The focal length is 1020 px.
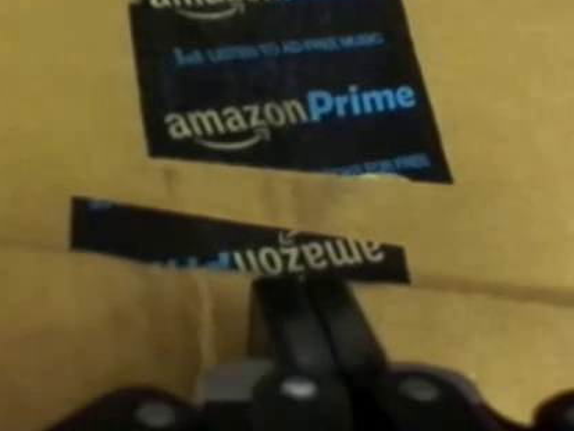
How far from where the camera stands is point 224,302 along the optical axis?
0.18 meters

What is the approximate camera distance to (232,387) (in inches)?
5.41

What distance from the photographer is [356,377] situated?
0.14m

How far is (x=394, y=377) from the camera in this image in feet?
0.45

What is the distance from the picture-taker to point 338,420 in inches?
4.90

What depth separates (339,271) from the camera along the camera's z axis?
19.1cm

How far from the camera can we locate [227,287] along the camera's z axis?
0.18m
